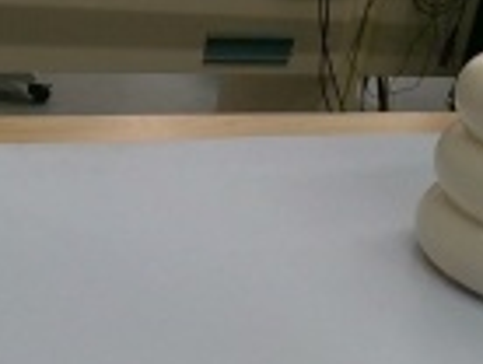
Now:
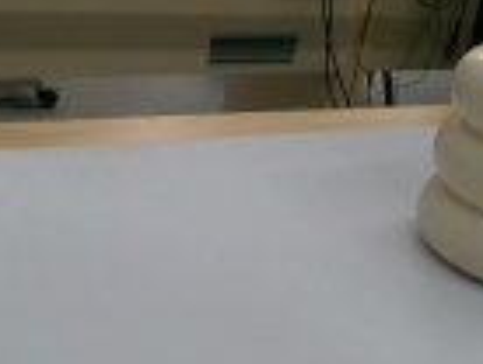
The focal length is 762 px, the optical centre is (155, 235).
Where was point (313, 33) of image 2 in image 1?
[309, 36]
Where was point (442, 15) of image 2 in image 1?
[439, 22]
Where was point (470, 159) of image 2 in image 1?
[473, 168]
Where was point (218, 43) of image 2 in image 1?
[213, 43]
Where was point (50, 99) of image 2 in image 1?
[42, 95]
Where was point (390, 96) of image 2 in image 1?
[384, 102]
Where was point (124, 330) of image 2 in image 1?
[106, 339]
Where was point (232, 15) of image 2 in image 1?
[228, 15]
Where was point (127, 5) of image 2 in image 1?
[123, 1]
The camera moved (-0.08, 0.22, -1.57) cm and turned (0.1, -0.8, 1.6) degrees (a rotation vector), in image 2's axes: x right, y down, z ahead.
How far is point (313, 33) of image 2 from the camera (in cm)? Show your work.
Match in image 1: (309, 36)
Lens distortion: small
Corrected for the turn = (309, 36) rotated by (-0.1, 0.8, -1.6) degrees = (314, 32)
Disparity in x = 314 - 313 = 1 px, too small to triangulate
Depth ≈ 168.0 cm
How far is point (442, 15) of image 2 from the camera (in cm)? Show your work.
Match in image 1: (439, 22)
Lens distortion: small
Corrected for the turn = (439, 22) rotated by (-0.1, 0.8, -1.6) degrees = (445, 14)
Disparity in x = 445 - 442 = 3 px, too small to triangulate
Depth ≈ 176.9 cm
